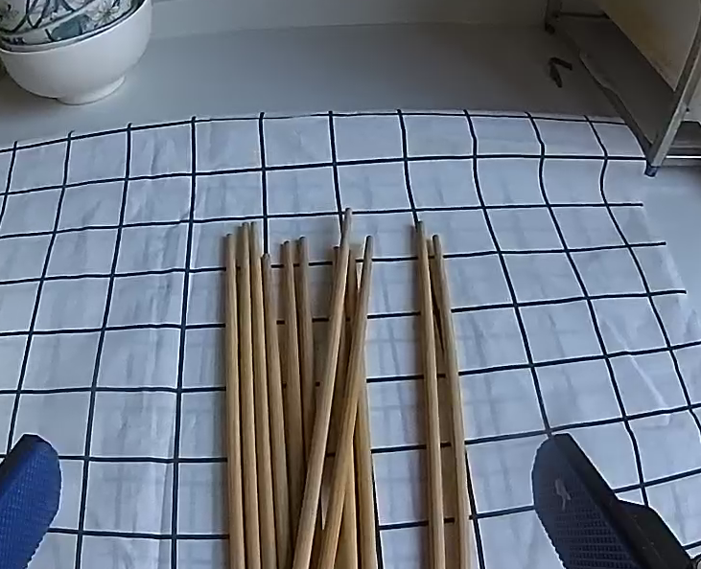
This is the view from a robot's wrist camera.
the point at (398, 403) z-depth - 29.5 cm.
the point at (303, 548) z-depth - 23.8 cm.
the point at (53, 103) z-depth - 44.6 cm.
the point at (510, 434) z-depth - 28.6 cm.
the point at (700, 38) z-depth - 31.7 cm.
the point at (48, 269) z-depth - 33.3 cm.
